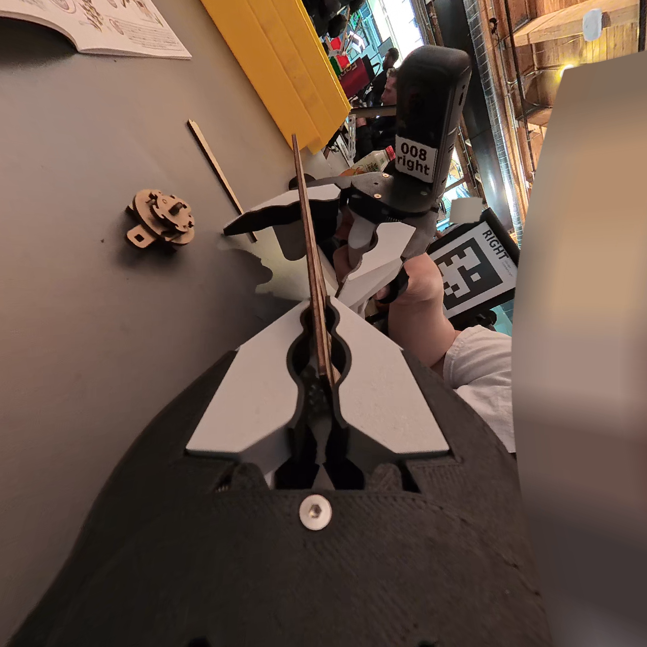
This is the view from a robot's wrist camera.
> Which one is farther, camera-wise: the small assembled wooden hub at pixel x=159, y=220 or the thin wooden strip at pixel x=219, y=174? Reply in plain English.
Checking the small assembled wooden hub at pixel x=159, y=220 against the thin wooden strip at pixel x=219, y=174, the farther from the camera turns out to be the thin wooden strip.
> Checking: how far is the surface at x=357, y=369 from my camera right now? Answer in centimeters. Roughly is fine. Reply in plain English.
Relative to the camera, the surface at x=357, y=369 sits at a depth of 9 cm.
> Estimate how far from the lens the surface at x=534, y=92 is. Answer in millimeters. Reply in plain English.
In this image, the depth of the surface at x=534, y=92 is roughly 4607 mm.
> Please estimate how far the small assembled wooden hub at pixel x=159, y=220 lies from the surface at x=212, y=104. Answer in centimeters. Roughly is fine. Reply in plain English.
From the small assembled wooden hub at pixel x=159, y=220 to the surface at x=212, y=104 it is 21 cm.
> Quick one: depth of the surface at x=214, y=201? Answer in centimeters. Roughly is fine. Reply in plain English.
From the viewpoint of this photo, the surface at x=214, y=201 is 21 cm away.
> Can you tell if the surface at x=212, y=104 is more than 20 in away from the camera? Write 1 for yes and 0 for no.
0
